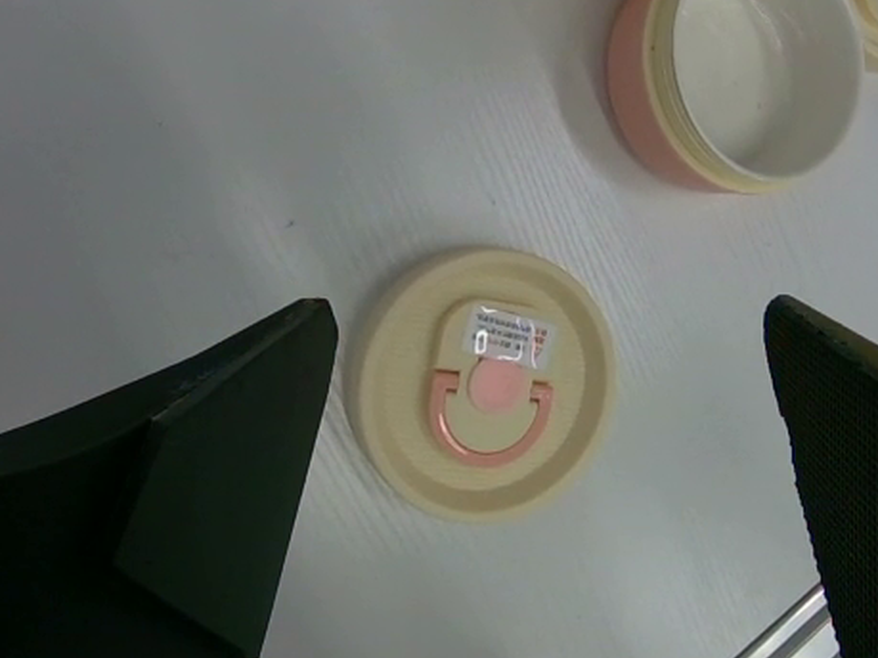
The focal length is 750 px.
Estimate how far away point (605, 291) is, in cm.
35.4
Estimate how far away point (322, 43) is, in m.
0.300
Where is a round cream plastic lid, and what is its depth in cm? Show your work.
Pixel: (475, 435)
Endpoints: (392, 487), (571, 278)
Span in the image = sqrt((571 - 392)**2 + (487 - 278)**2) = 275 px
Actual span ~ 11.3 cm
Depth = focal length * actual span / span in the image = 750 * 11.3 / 275 = 30.8 cm
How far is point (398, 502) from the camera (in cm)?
31.2
